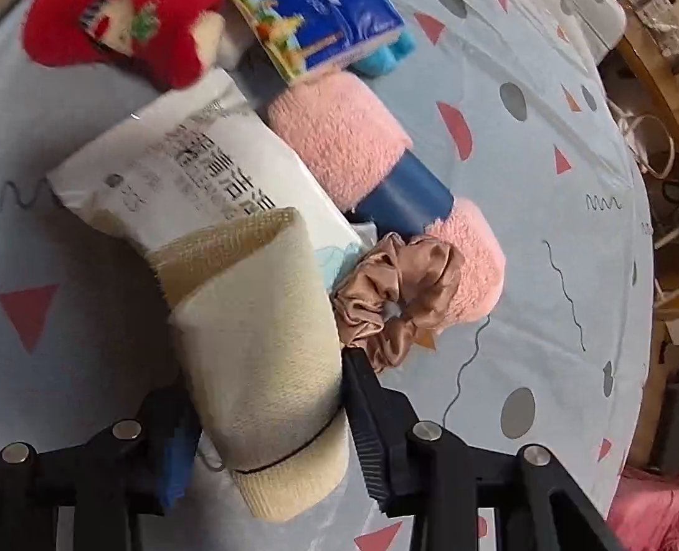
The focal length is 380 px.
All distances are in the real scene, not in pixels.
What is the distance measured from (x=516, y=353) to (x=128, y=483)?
0.691 feet

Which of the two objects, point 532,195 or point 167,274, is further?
point 532,195

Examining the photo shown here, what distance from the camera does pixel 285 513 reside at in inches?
4.14

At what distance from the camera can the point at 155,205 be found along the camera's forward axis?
11.2cm

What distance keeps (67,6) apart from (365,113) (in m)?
0.13

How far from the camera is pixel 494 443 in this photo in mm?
197

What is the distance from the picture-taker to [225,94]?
5.50 inches

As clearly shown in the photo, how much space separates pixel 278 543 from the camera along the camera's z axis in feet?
0.45

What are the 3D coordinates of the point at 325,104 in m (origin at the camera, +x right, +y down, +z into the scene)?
(-0.004, -0.066, 0.138)

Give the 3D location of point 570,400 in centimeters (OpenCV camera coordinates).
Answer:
(17.2, 9.1, 23.3)

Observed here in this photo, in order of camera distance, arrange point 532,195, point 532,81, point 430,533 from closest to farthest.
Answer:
point 430,533
point 532,195
point 532,81

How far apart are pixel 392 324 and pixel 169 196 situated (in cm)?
8.9

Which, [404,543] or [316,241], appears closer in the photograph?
[316,241]

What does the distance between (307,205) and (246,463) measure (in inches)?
3.22

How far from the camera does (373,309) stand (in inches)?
5.07

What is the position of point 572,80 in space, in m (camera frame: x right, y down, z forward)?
(0.256, -0.195, 0.310)

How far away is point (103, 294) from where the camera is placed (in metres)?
0.12

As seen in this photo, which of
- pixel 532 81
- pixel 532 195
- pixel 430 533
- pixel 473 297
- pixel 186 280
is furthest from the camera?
pixel 532 81

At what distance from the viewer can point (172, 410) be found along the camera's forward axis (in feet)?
0.27

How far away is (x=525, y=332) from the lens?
0.706 ft

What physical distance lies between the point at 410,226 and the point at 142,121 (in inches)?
4.43

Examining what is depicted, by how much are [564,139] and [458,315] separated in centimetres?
22.6

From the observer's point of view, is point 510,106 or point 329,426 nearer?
point 329,426
